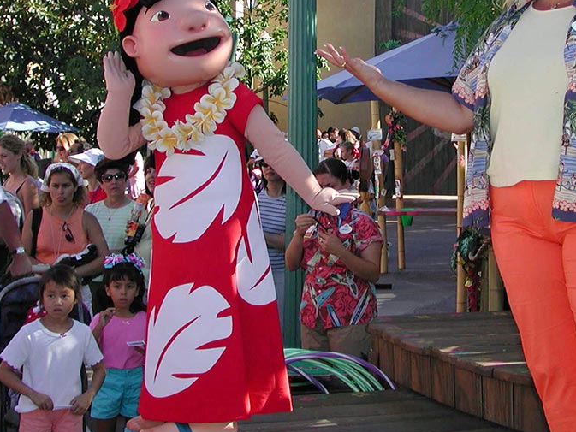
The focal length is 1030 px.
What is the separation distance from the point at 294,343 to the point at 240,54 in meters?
12.9

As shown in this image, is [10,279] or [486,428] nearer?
[486,428]

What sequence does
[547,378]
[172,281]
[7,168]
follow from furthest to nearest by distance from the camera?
[7,168] > [172,281] > [547,378]

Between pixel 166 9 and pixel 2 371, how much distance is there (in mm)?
1924

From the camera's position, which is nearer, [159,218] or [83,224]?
[159,218]

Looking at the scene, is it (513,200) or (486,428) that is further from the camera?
(486,428)

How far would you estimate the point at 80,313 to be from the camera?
206 inches

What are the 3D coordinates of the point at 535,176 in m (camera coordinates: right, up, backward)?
(0.63, 0.10, -2.57)

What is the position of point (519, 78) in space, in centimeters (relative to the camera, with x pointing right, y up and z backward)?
(60, 36, -263)

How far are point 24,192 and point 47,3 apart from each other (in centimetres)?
1015

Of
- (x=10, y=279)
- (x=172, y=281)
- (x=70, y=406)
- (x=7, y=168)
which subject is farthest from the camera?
(x=7, y=168)

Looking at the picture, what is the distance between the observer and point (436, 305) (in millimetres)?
9425

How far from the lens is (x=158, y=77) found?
3566 millimetres

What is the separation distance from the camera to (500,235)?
8.83ft

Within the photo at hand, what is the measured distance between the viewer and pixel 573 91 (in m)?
2.52

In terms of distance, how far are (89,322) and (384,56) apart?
6.32 m

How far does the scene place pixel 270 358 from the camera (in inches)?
139

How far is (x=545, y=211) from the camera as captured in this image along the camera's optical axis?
256cm

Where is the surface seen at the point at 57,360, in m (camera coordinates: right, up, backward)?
(-1.00, -0.63, -4.60)

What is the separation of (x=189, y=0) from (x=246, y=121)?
481mm

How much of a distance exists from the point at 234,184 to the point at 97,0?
46.0ft

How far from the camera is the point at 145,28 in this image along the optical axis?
3581mm

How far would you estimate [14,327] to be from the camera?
17.5 feet
